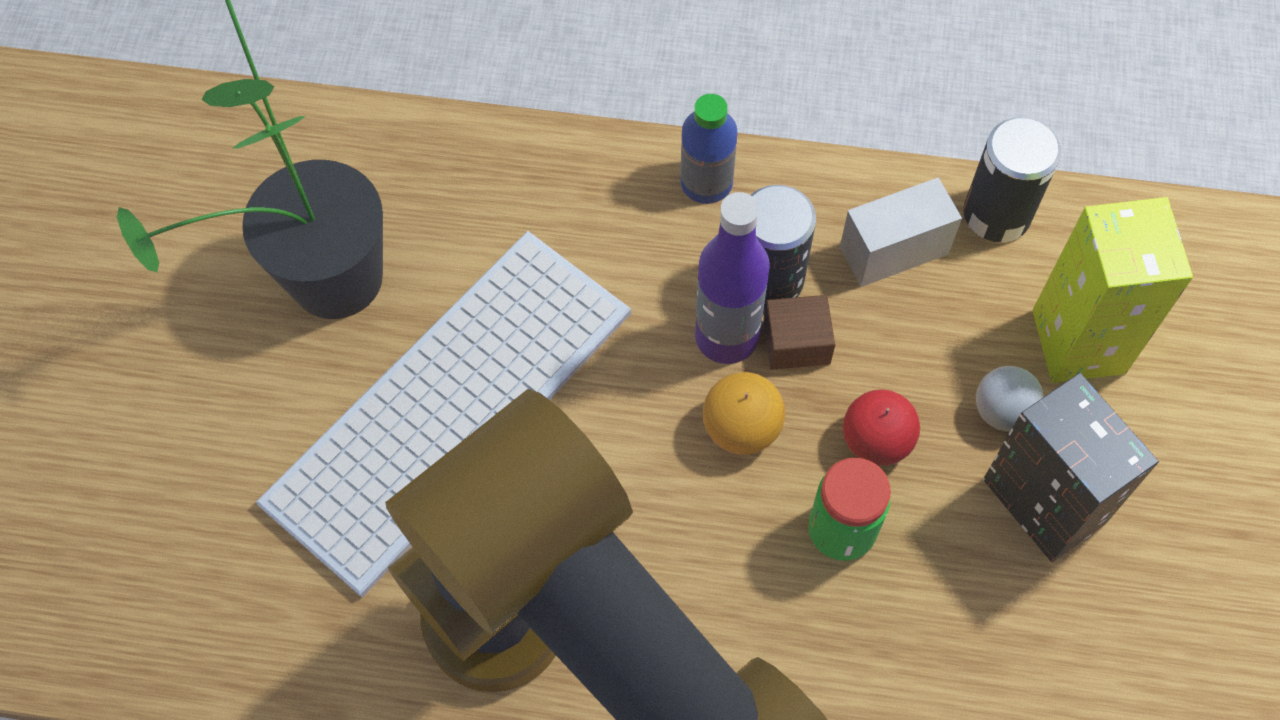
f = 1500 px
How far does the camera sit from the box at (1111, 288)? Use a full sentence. Measured from the camera, the box at (1111, 288) is 1.20 m away.
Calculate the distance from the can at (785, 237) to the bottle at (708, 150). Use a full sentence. The 3D distance between the can at (785, 237) and the bottle at (708, 150) comes to 0.13 m.
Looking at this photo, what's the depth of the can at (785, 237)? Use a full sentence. In this image, the depth of the can at (785, 237) is roughly 1.30 m.
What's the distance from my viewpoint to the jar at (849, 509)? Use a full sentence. The picture puts the jar at (849, 509) at a depth of 1.21 m.
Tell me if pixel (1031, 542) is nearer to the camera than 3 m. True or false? true
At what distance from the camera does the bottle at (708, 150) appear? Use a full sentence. Along the camera's viewing axis, the bottle at (708, 150) is 1.37 m out.
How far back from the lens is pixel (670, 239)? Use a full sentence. The distance between the lens and pixel (670, 239) is 1.44 m.
